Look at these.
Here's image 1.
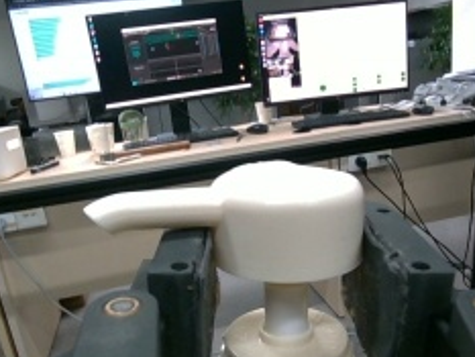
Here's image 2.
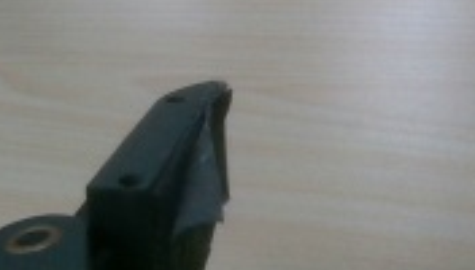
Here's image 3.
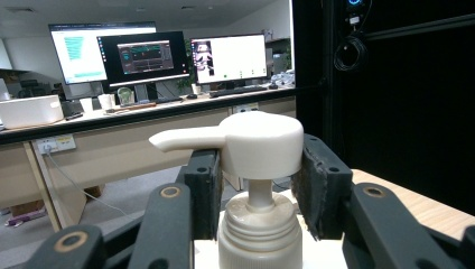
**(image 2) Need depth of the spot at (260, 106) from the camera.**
I'd say 0.23m.

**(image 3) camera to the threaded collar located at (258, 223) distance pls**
Its depth is about 0.09m.

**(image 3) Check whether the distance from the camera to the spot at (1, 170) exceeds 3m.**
no

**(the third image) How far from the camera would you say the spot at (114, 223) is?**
I'd estimate 1.66m.

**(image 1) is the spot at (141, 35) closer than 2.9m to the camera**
yes

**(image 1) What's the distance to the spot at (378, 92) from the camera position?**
Estimated at 1.77m.

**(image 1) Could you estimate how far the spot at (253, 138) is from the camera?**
It's 1.59m away.

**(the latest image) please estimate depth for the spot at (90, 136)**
I'd estimate 1.43m.

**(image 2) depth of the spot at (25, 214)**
0.21m.

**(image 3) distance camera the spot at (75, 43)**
Estimated at 3.34m.

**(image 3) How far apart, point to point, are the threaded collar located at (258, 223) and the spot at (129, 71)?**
The distance is about 1.89m.

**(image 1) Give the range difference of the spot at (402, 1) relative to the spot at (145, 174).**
0.78m behind.

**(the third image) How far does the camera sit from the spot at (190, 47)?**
Estimated at 1.80m.

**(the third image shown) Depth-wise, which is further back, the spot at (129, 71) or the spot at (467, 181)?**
The spot at (129, 71) is further.

